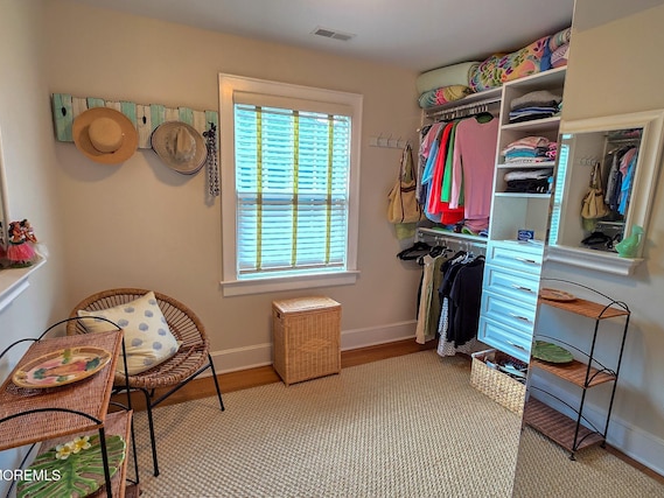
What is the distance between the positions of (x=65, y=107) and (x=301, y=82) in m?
1.50

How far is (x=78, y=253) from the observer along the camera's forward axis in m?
2.12

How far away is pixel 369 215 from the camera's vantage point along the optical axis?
3.03m

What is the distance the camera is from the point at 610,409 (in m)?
0.89

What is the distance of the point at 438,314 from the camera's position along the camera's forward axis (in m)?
3.05

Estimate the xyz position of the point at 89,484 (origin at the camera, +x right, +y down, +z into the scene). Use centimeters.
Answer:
(-76, 74, 106)

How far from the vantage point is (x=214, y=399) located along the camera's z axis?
228cm

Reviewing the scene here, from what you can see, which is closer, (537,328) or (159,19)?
(537,328)

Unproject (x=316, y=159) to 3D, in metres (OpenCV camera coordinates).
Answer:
(-0.12, -0.70, 2.74)

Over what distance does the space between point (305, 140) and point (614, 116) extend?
208cm

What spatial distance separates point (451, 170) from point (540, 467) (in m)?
2.06

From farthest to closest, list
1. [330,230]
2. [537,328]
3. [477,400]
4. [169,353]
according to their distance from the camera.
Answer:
[330,230], [477,400], [169,353], [537,328]

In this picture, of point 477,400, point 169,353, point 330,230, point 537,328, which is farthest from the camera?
point 330,230

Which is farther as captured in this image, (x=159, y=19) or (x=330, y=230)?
(x=330, y=230)

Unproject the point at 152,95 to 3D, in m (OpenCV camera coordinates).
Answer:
(-1.13, -0.97, 2.15)

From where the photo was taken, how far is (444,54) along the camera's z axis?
2616 millimetres

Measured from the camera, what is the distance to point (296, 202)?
8.89ft

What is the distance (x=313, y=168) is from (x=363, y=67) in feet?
2.98

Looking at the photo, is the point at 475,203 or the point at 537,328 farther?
the point at 475,203

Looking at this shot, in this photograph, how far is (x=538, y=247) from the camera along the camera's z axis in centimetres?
234

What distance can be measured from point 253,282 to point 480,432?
175cm

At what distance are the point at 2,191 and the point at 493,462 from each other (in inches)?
99.4

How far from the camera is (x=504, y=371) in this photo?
2.44 m
